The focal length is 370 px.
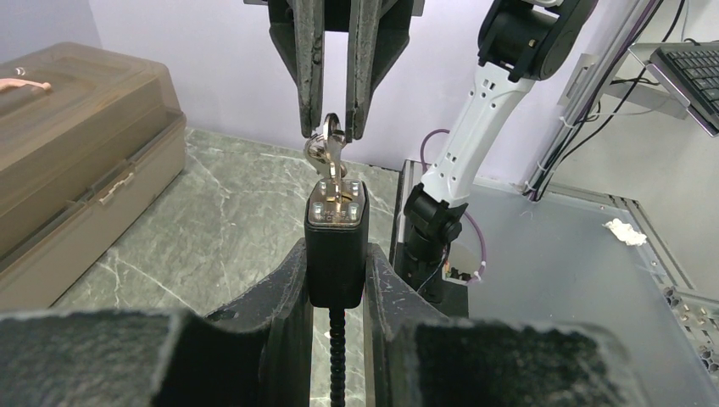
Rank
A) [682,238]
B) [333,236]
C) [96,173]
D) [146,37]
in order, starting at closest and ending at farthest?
[333,236], [96,173], [146,37], [682,238]

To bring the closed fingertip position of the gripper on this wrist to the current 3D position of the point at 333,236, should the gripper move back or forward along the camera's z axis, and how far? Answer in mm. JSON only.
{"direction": "back", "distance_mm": 46}

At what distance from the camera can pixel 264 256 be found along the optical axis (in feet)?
1.976

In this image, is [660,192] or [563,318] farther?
[660,192]

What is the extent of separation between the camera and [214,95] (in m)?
0.830

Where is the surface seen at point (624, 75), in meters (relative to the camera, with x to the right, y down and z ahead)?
(0.491, -0.242, 0.669)

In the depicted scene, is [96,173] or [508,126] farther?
[508,126]

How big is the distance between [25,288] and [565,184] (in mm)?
1034

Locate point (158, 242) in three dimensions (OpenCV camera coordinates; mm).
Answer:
(-324, 59, 591)

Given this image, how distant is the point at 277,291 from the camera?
0.091 m

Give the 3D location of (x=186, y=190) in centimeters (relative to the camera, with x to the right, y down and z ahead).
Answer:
(-32.4, -2.9, 68.8)

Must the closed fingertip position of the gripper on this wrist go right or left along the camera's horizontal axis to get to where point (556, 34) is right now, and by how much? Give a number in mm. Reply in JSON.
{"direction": "right", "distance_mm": 220}

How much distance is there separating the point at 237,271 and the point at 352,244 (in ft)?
1.675

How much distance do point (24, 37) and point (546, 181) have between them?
104.0cm

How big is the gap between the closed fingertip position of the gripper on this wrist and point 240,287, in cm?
44.9

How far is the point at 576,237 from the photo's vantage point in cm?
75.6

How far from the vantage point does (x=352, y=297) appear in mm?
87

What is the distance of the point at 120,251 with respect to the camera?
565 millimetres

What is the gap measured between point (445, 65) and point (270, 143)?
0.444m

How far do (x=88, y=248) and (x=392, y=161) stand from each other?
61.0 centimetres

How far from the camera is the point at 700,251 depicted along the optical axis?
1.001 m

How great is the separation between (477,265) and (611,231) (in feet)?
1.218

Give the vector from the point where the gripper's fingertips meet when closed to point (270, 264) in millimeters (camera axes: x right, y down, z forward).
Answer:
(-135, 78, 441)

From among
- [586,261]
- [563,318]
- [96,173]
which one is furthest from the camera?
[586,261]

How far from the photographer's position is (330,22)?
0.156 m

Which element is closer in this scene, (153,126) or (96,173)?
(96,173)

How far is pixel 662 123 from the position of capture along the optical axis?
82.9 centimetres
